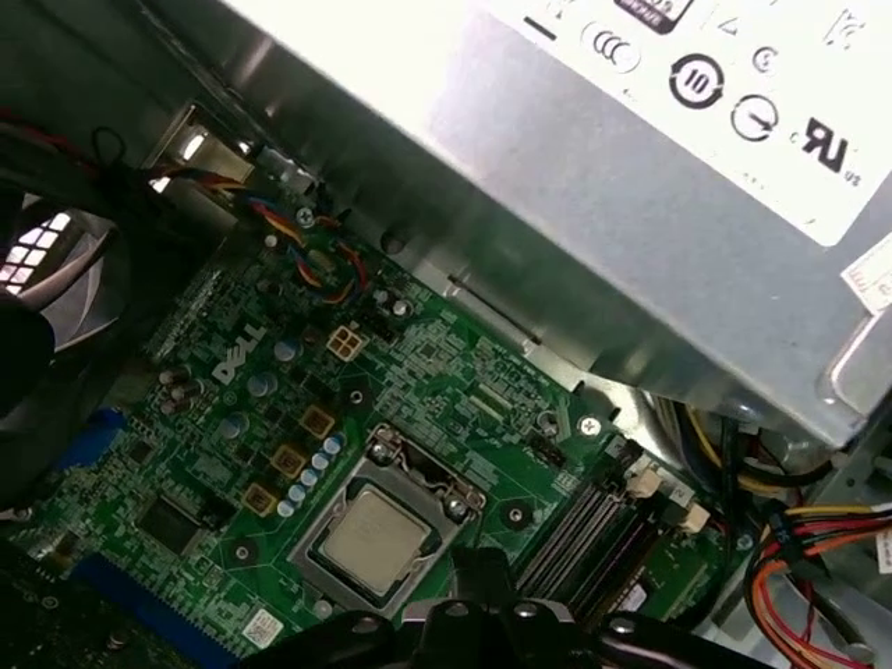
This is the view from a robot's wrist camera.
Find the true width of the CPU socket located at (400,508). Use m.
0.045 meters
Actual length of the CPU socket located at (400,508), please. Use m.
0.066 meters
How far does the green board located at (441,382) sit from the CPU socket located at (400,508) in m?
0.049 meters
Can you tell how far the green board located at (441,382) is from the camera in m?
0.211 meters
